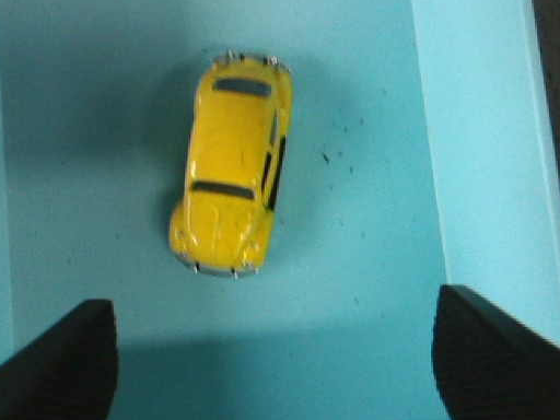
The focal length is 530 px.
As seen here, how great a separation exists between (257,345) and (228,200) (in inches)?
3.10

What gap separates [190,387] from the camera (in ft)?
0.85

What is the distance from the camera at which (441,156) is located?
0.26m

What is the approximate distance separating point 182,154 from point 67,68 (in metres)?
0.07

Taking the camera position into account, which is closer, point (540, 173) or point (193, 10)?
point (540, 173)

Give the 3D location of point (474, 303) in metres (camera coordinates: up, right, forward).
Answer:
(-0.017, 0.035, 0.098)

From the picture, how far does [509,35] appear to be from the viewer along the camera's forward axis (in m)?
0.19

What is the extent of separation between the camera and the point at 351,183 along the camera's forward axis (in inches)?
10.75

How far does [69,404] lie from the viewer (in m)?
0.09

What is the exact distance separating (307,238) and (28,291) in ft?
0.46

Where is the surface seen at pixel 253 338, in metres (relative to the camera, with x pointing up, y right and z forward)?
(-0.062, -0.013, 0.264)

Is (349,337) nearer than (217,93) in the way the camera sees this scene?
No

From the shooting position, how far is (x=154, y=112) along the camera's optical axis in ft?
0.90

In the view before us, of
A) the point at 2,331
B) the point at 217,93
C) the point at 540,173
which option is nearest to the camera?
the point at 540,173

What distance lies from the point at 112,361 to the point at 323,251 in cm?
17.5

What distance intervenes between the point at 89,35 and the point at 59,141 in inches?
2.27

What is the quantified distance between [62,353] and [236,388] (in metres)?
0.19

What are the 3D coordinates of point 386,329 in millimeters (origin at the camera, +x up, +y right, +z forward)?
(-59, 53, 267)

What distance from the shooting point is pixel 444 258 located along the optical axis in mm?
271

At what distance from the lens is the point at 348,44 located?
0.28 metres

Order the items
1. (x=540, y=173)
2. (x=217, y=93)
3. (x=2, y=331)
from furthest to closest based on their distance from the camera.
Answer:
(x=2, y=331) > (x=217, y=93) > (x=540, y=173)

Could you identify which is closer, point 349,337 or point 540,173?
point 540,173

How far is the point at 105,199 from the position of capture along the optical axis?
0.27m
